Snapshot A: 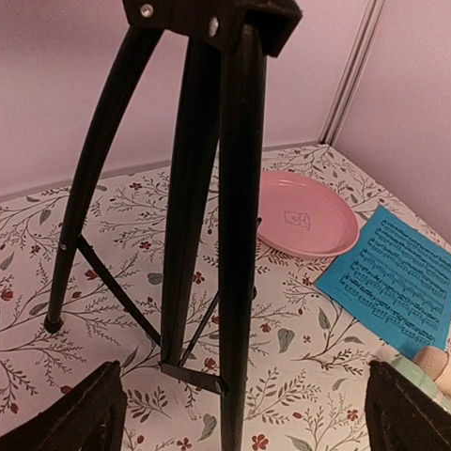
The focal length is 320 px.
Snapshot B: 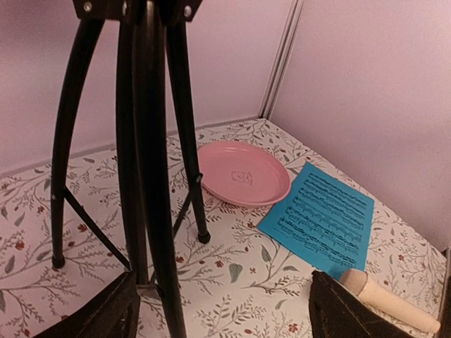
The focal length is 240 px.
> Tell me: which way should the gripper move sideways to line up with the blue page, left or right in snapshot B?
right
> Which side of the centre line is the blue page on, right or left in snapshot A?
right
